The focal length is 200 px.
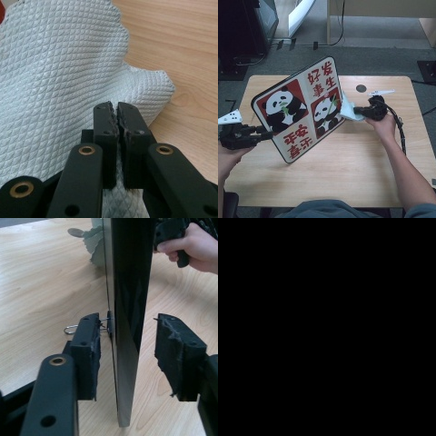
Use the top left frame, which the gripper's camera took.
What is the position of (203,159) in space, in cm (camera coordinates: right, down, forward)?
(6.4, 3.4, 13.7)

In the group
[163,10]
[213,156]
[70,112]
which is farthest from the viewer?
[163,10]

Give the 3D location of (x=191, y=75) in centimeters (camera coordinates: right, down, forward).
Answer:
(7.1, -2.9, 17.4)

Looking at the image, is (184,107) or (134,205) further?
(184,107)

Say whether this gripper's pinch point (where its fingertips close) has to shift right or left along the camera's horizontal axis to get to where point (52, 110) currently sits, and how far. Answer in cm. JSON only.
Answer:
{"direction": "left", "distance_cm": 2.8}

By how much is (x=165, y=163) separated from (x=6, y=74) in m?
0.076

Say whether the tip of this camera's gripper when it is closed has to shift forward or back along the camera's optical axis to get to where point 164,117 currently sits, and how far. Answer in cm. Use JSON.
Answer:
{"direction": "forward", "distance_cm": 4.9}

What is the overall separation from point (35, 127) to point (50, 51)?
0.035 meters

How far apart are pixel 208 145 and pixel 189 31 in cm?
11.9

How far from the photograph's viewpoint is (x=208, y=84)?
0.542 feet

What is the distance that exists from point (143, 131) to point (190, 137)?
0.084 meters

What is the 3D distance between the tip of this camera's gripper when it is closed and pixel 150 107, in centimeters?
3.4

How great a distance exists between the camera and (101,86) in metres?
0.112

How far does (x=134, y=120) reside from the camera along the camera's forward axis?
0.087 m

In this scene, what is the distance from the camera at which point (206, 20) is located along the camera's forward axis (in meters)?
0.202

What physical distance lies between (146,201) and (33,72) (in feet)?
0.236

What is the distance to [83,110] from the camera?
0.101 metres

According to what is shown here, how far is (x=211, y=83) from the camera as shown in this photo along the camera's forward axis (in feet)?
0.543

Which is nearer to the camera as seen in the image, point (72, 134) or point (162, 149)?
point (162, 149)

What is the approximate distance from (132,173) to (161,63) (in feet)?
0.449

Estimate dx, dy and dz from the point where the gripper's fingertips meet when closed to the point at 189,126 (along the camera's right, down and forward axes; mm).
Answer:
(58, 5, 39)

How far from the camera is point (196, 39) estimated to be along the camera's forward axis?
19.3cm

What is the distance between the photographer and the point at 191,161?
139 mm

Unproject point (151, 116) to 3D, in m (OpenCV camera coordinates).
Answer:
(0.030, 0.005, 0.141)

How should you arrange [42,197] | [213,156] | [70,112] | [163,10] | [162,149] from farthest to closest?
[163,10] → [213,156] → [70,112] → [162,149] → [42,197]

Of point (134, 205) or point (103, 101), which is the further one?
point (103, 101)

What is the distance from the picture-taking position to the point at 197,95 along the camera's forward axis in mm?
163
